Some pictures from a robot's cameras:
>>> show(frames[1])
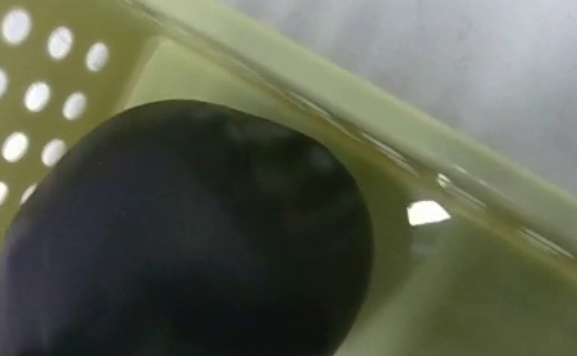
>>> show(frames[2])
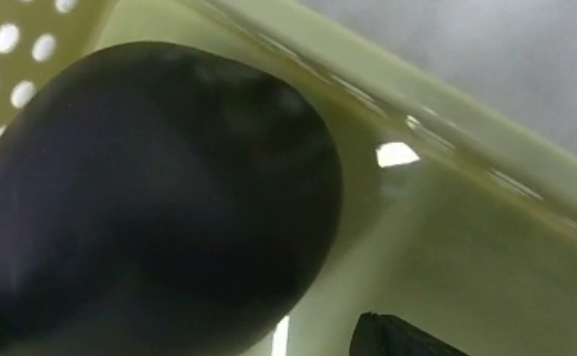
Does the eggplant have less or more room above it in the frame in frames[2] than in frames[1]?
less
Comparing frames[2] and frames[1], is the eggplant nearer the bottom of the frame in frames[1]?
yes
